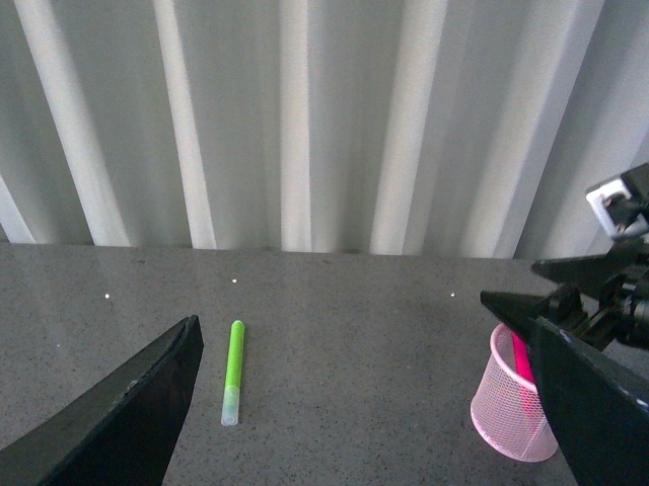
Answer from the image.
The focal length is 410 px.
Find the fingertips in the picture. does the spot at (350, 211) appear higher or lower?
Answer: higher
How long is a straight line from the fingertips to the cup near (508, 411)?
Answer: 320 millimetres
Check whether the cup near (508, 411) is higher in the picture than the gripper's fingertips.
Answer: no
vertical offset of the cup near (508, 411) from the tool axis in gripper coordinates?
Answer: 232 millimetres down
